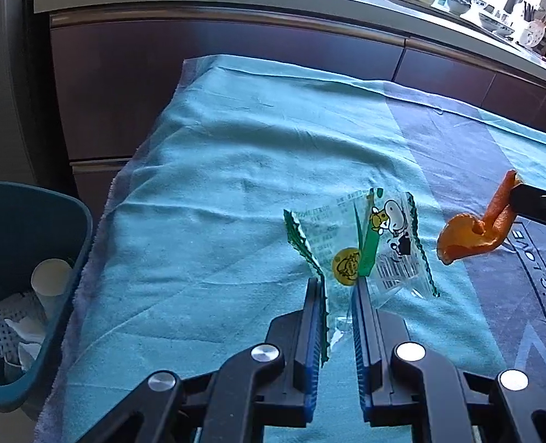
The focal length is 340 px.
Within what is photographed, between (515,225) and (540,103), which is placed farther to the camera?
(540,103)

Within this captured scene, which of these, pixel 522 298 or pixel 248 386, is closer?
pixel 248 386

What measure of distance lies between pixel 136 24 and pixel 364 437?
0.628 metres

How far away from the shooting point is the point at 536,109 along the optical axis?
2.823ft

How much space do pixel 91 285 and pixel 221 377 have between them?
0.496 feet

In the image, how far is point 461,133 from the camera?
38.0 centimetres

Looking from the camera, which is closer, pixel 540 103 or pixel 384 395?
pixel 384 395

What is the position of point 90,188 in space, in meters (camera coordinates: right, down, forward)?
(-0.435, -0.069, 0.709)

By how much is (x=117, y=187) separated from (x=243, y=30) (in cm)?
43.7

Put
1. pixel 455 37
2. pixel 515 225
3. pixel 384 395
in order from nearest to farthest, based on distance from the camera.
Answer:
pixel 384 395 → pixel 515 225 → pixel 455 37

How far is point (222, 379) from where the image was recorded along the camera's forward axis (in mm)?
73

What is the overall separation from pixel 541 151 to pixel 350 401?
51.7cm

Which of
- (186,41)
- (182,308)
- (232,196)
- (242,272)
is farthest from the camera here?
(186,41)

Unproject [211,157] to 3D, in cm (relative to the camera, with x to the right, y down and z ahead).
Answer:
(-4.8, -4.8, 25.4)

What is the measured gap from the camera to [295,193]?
0.811 feet

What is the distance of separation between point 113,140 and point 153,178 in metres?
0.506

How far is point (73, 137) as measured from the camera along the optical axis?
609mm

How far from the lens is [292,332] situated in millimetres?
95

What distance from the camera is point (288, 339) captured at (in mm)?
92

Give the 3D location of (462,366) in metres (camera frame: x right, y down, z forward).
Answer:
(0.108, 0.090, 0.164)

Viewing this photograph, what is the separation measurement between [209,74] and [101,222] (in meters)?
0.218

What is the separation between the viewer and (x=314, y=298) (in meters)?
0.106

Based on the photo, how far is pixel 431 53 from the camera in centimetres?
64.7
